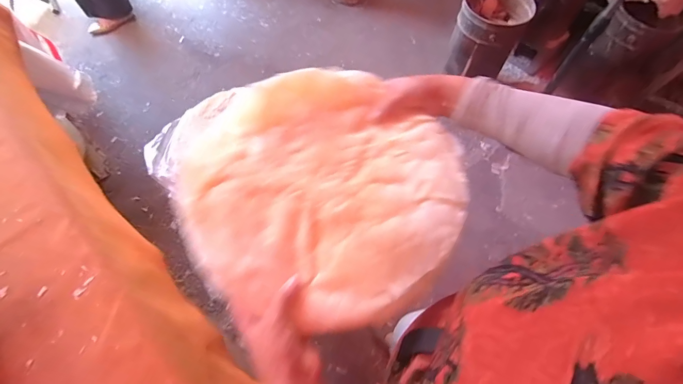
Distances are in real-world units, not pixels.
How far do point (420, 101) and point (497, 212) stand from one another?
3.750 feet

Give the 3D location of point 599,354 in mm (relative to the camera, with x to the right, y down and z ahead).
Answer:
(145, 91, 191)

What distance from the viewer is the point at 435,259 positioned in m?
0.399

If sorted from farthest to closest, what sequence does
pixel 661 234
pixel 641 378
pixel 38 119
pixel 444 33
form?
1. pixel 444 33
2. pixel 38 119
3. pixel 661 234
4. pixel 641 378

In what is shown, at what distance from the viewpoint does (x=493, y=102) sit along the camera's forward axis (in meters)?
0.454

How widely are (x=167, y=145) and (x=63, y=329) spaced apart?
54.0 centimetres

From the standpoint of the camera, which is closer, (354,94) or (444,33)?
(354,94)

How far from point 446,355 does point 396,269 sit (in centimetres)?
11.6

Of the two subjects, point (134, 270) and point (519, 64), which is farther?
point (519, 64)

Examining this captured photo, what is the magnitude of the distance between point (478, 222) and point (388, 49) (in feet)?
3.908

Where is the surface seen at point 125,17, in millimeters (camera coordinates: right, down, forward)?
(-1205, -975, 1897)

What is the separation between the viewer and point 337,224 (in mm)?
416

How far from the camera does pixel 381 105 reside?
508 millimetres

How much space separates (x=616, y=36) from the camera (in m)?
1.497

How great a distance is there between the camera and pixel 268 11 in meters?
1.964

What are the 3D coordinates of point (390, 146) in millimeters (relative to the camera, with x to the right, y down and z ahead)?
(69, -64, 481)

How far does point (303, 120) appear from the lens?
0.492m

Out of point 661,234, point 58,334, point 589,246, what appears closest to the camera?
point 661,234

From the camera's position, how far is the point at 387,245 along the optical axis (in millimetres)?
400

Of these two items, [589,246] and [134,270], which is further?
[134,270]

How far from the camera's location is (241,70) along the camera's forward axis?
1.745 m

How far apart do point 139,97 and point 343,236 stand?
1714 mm

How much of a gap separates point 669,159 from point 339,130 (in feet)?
1.166
